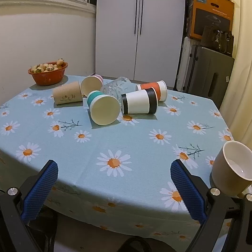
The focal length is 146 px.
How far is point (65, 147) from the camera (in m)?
0.293
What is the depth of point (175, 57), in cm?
141.8
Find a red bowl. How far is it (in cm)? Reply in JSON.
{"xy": [47, 75], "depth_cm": 52.1}
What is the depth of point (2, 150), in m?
0.265
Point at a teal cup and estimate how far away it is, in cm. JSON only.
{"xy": [103, 107], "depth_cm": 33.7}
